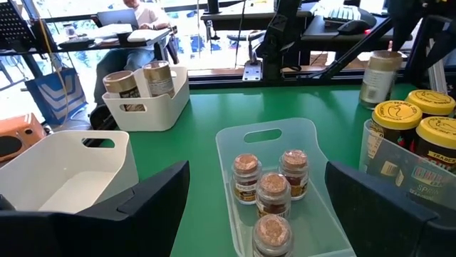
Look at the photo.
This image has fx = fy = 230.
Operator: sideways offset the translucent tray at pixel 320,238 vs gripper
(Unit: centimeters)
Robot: Right 9.5 cm
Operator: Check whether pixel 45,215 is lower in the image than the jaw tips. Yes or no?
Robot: Yes
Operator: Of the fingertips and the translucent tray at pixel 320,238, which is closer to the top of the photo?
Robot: The fingertips
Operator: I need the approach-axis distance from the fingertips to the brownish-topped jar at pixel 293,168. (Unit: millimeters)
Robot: 156 mm
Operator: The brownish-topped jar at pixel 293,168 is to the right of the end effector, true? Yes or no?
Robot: Yes
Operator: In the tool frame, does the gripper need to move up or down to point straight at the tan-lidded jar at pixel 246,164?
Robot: Down
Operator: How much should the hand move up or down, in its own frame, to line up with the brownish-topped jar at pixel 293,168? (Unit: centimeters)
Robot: Down 8.5 cm
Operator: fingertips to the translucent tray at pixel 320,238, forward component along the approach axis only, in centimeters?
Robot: 11.3 cm
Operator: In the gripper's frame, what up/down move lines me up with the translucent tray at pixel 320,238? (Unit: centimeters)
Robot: Down 15.4 cm
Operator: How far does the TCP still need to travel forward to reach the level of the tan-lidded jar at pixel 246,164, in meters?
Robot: 0.156 m
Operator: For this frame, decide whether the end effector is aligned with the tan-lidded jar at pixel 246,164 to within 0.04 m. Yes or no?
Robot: No
